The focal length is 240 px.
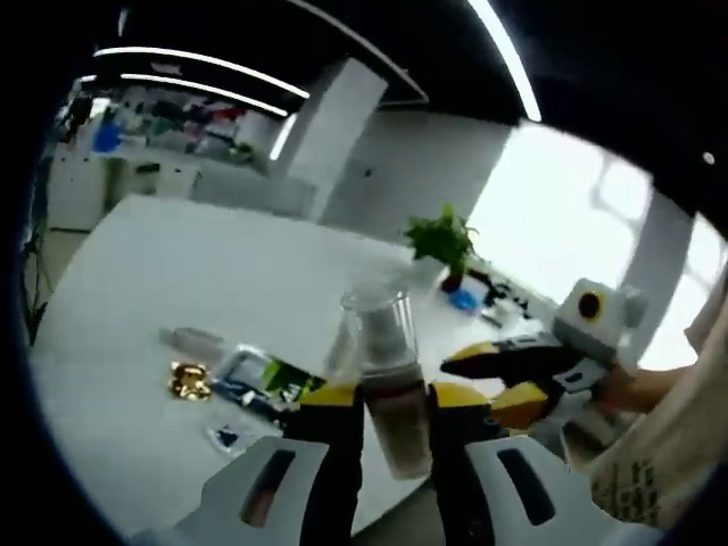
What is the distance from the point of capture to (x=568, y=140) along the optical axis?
1.657m

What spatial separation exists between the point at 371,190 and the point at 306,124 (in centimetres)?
128.8

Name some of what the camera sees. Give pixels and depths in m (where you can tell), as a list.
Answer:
- small green potted plant (441, 240): 1.046 m
- broad bright window (569, 226)
- white square column (336, 125): 2.342 m
- large white table (226, 262): 0.516 m

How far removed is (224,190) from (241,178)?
0.438 feet

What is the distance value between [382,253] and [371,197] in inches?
82.19

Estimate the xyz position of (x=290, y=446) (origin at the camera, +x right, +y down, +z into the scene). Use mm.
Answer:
(-30, 52, 58)

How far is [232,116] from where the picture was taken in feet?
11.883

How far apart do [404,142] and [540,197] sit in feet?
6.163

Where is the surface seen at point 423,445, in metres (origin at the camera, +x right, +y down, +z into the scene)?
(0.019, 0.087, 0.105)

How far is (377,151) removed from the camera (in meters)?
3.100

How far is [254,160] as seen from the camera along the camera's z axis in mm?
3556

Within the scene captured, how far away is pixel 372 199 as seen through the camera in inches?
123.93

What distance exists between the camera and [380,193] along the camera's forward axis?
10.077 ft

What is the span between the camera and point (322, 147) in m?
2.425

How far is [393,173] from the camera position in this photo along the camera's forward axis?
116.29 inches

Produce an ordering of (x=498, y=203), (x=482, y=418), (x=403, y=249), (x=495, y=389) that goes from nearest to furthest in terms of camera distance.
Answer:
(x=482, y=418)
(x=495, y=389)
(x=403, y=249)
(x=498, y=203)

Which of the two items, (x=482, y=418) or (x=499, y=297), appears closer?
(x=482, y=418)

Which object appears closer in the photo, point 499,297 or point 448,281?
point 448,281
